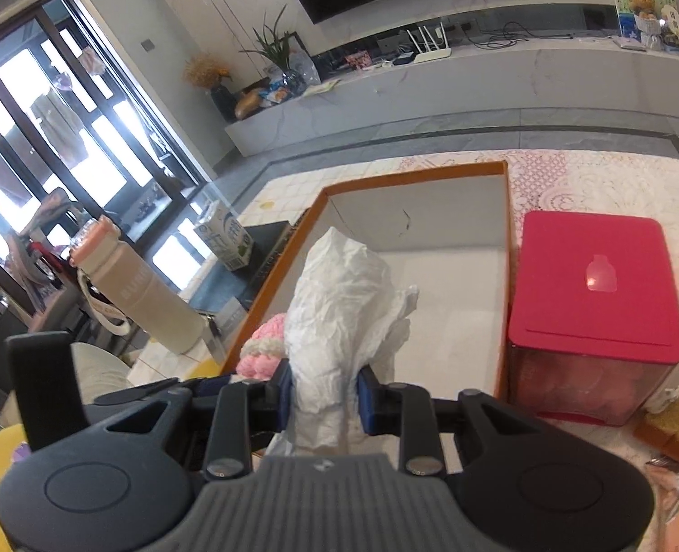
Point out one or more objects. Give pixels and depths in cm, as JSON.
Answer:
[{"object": "magenta lid", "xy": [594, 287], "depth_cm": 16.7}, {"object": "crumpled white plastic bag", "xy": [340, 310], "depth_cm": 11.9}]

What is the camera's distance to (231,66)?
2.053 metres

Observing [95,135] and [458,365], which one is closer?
[458,365]

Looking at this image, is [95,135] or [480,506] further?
[95,135]

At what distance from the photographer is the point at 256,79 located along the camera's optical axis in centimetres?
207.9

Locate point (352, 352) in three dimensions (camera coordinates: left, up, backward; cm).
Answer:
(-0.4, -2.6, -11.2)

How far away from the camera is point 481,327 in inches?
12.02

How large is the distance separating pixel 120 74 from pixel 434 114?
2.225 metres

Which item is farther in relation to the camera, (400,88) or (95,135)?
(95,135)

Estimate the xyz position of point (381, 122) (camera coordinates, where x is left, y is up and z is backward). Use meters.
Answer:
(-0.238, 0.863, -1.753)

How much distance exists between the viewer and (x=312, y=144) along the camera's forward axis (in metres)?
2.017

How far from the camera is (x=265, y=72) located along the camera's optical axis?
199.5 centimetres

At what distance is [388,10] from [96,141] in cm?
254.4

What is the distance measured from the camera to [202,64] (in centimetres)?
189.9

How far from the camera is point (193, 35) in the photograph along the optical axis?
6.160 ft

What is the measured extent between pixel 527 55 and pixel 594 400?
60.41 inches

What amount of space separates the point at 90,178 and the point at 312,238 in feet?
10.007

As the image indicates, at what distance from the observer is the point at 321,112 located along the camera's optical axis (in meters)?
1.862
